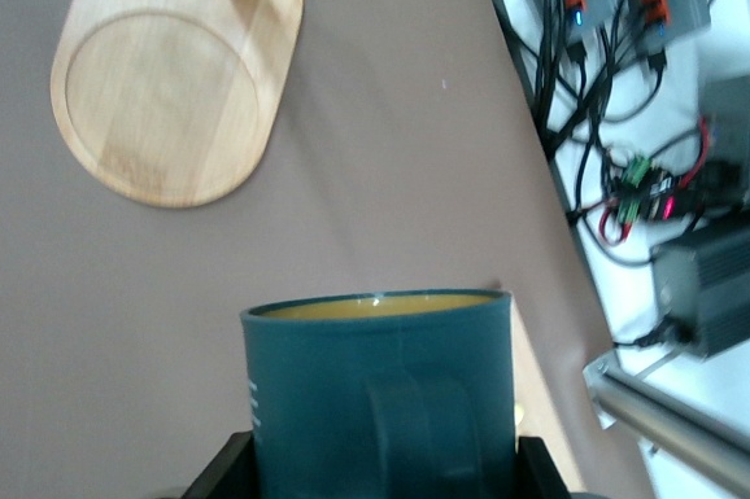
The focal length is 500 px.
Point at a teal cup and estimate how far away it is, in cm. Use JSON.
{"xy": [382, 392], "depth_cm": 10.9}
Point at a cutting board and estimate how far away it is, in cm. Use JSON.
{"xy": [174, 53], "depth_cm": 33.8}
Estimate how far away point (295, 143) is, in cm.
38.3
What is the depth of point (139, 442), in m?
0.387
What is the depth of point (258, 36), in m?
0.352
